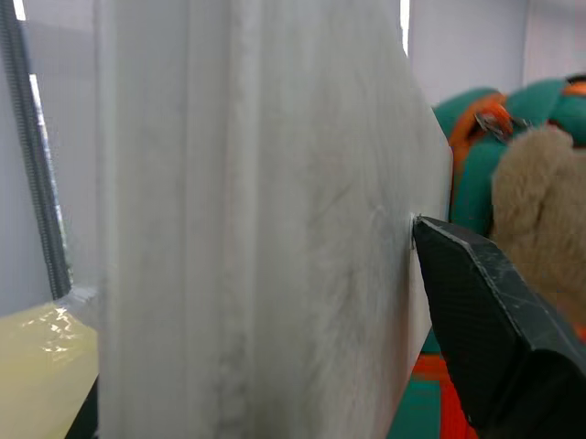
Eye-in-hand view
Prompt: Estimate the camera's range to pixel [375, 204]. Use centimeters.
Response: 7.7

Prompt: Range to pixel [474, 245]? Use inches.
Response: 3.0

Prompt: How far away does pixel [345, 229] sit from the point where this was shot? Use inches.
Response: 2.6

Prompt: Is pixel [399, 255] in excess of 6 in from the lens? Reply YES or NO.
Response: NO

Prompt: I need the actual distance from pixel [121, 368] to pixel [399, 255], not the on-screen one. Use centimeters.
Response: 6.8

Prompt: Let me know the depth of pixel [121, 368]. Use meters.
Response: 0.061

